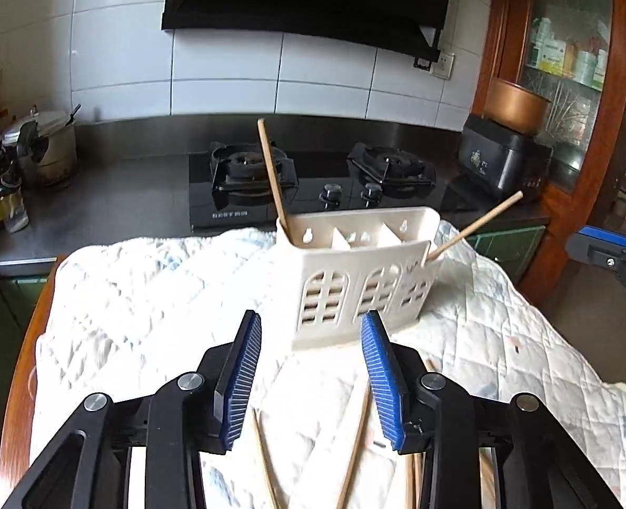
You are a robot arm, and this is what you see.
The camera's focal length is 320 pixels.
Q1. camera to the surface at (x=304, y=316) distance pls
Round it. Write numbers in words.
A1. thirty-three centimetres

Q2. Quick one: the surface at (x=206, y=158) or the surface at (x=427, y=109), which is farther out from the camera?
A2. the surface at (x=427, y=109)

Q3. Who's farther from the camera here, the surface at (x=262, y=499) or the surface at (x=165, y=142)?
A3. the surface at (x=165, y=142)

